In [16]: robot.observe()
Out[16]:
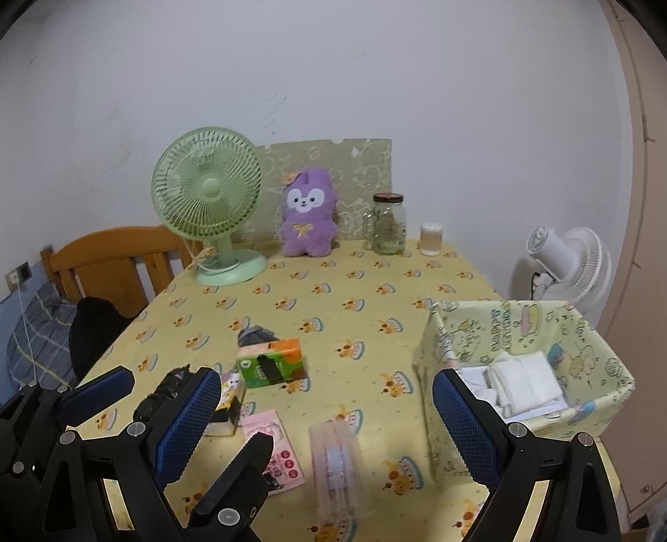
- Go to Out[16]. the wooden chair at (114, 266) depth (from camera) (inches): 30.2
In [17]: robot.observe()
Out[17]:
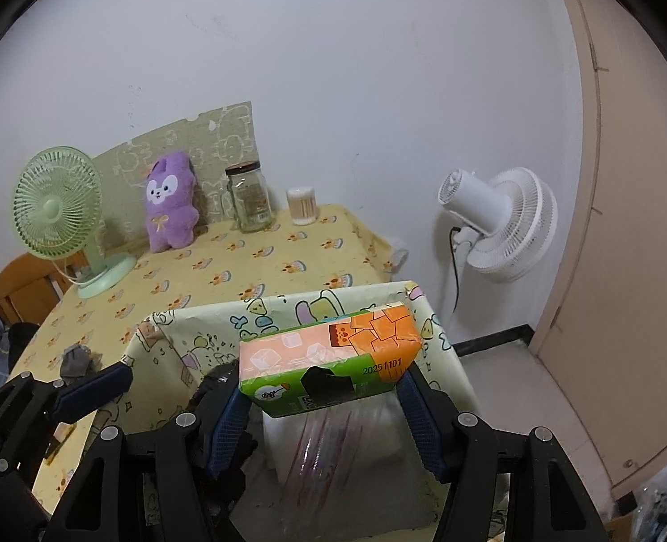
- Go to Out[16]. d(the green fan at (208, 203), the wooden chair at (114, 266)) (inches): 26.1
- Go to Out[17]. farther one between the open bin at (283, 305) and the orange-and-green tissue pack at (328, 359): open bin
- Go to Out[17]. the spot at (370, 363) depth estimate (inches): 3.8
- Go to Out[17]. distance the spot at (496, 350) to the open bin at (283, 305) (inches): 49.6
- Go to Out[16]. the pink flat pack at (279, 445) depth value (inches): 8.6
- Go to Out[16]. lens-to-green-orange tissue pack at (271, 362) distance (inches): 11.0
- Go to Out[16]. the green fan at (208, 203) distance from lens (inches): 17.4
